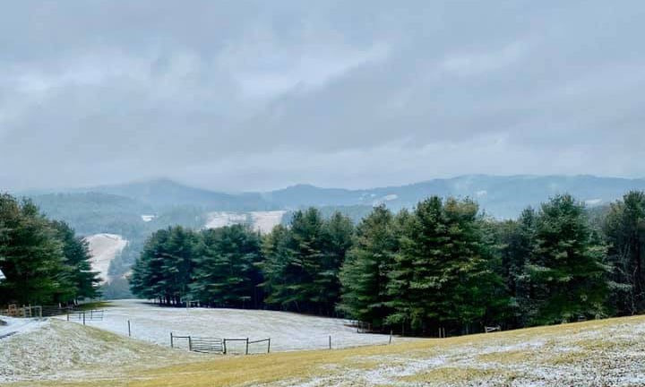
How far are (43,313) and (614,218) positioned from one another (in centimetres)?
8466

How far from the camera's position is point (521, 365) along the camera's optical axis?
20.3 metres

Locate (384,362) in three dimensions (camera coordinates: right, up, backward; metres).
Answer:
(3.22, -8.75, -25.88)

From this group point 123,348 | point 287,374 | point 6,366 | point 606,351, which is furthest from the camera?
point 123,348

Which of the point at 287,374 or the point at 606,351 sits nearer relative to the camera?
the point at 606,351

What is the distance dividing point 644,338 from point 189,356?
38349mm

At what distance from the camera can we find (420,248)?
2670 inches

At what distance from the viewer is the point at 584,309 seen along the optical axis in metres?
61.0

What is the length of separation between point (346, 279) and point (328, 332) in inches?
439

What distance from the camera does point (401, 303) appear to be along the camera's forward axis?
66.7 metres

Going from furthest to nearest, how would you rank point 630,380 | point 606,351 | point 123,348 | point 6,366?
point 123,348 > point 6,366 > point 606,351 > point 630,380

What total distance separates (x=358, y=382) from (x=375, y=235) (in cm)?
5711

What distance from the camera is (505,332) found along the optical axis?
119ft

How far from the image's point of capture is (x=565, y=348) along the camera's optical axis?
74.2ft

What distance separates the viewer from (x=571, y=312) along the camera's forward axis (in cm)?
6066

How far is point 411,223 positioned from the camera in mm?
69750

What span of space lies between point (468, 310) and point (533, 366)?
46.5 meters

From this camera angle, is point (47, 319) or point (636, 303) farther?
point (636, 303)

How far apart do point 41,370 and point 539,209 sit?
209 ft

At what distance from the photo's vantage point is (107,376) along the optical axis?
108ft

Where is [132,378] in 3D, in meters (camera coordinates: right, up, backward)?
(-12.00, -11.66, -31.50)

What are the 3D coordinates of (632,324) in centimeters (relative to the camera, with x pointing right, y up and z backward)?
(1610, -683, -2598)
